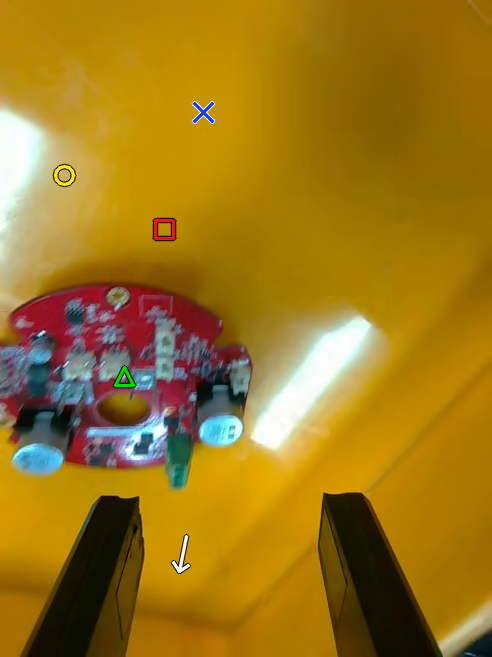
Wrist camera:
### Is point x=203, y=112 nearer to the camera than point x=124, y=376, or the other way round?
point x=203, y=112

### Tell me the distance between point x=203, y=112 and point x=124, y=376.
8.7 cm

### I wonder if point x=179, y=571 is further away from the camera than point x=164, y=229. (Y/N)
Y

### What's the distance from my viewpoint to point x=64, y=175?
11.8 cm

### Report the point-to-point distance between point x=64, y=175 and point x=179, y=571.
20.0 cm

